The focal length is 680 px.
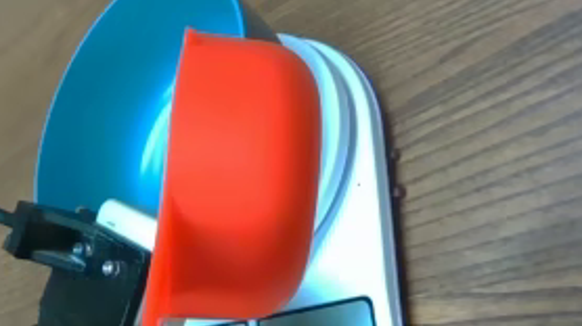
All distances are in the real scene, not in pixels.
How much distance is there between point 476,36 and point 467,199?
81 millimetres

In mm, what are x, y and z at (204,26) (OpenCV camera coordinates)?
(-48, -75, 371)

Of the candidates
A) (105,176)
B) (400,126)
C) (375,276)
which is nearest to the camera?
(375,276)

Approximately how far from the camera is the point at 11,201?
618mm

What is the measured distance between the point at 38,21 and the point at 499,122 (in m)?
0.545

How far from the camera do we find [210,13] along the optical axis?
358 mm

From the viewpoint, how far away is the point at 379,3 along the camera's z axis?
0.389 m

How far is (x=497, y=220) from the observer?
0.304 meters

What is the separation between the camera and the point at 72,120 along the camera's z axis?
389 millimetres

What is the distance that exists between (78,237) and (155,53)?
18.0cm

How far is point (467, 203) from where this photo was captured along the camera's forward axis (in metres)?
0.315

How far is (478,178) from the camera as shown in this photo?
0.316 metres

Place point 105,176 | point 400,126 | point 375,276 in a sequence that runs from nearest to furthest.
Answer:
point 375,276, point 400,126, point 105,176

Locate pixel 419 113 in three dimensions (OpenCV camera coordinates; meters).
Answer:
(0.060, -0.024, 0.347)

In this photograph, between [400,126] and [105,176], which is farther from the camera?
[105,176]

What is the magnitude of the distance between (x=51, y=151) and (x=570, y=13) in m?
0.269

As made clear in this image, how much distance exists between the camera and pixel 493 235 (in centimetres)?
30.3

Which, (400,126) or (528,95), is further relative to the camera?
(400,126)

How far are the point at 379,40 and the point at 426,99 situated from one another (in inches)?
1.98

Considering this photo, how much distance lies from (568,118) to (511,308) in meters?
0.080

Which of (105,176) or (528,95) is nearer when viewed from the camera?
(528,95)

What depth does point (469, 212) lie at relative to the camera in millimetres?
313

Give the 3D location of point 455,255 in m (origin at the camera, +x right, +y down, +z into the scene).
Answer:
(0.069, 0.040, 0.310)
